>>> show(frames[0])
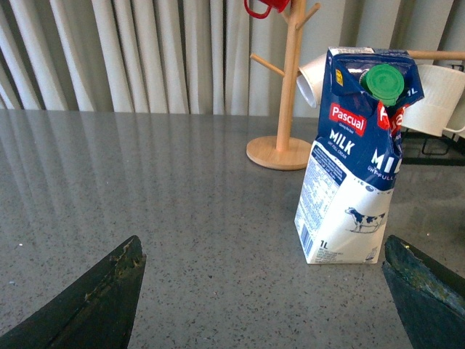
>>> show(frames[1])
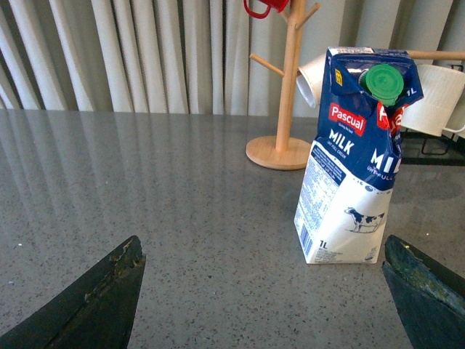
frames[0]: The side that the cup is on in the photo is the right.
